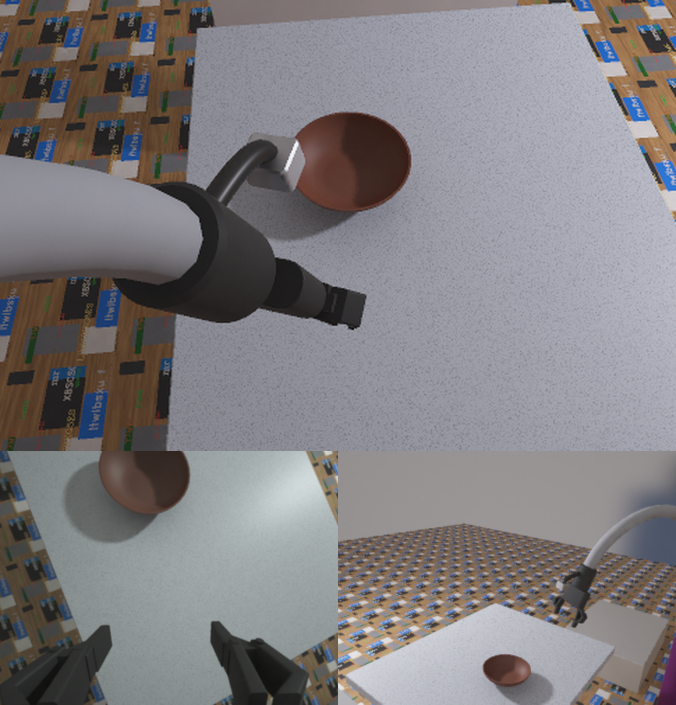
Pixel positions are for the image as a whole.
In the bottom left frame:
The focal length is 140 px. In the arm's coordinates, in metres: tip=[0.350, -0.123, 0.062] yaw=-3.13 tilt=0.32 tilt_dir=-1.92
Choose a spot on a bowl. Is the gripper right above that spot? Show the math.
Bowl: at (144, 474)
Spot straight below the gripper: (155, 608)
Error right in the picture ≈ -0.015 m
Error up in the picture ≈ 0.255 m
Picture right, in the arm's axes = (cos(yaw), sin(yaw)) = (cos(-3.13), sin(-3.13)) = (-1.000, -0.012)
Picture up, in the arm's axes = (-sin(yaw), cos(yaw)) = (0.012, -1.000)
Move = error right · picture right + error up · picture up = -0.015 · (-1.000, -0.012) + 0.255 · (0.012, -1.000) = (0.018, -0.255) m
Target = tip + move = (0.350, -0.123) + (0.018, -0.255) = (0.368, -0.378) m
Length of the move = √(0.018² + (-0.255)²) = 0.256 m
Lined up (within 0.02 m)? 0.256 ≥ 0.02, so no
